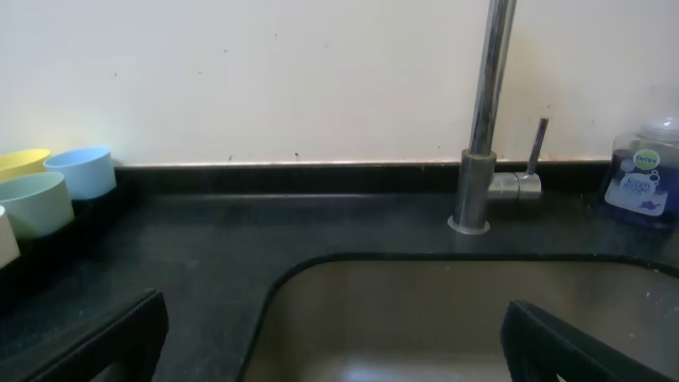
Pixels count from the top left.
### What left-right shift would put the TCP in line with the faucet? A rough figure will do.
In the left-right direction, the faucet is displaced from the claw by 14 cm right.

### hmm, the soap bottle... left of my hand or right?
To reach the soap bottle, the hand has to go right.

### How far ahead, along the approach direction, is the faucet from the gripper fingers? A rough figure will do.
To be level with the faucet, the gripper must still advance 26 cm.

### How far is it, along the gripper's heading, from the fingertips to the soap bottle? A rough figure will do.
Looking down the gripper's axis, the fingertips are behind the soap bottle by 28 cm.

